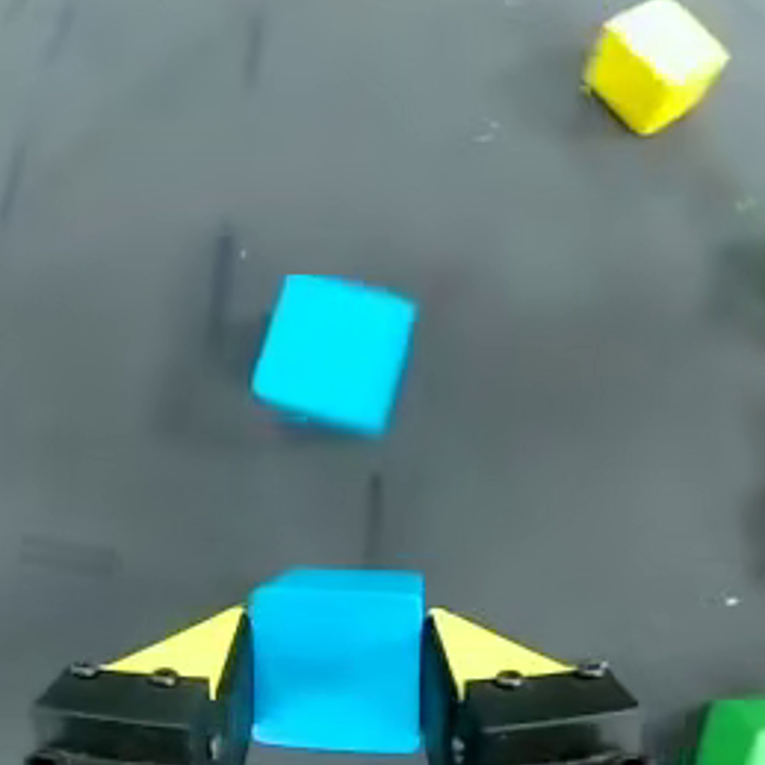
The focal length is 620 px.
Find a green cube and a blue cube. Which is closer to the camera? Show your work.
Green cube: pixel (763, 745), depth ≈ 11.4 cm
Blue cube: pixel (338, 341), depth ≈ 14.1 cm
Depths: 11.4 < 14.1
Closer: green cube
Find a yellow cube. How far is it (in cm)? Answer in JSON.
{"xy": [657, 57], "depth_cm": 14.9}
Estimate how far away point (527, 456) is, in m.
0.162
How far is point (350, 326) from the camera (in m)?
0.142
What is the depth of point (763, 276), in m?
0.166
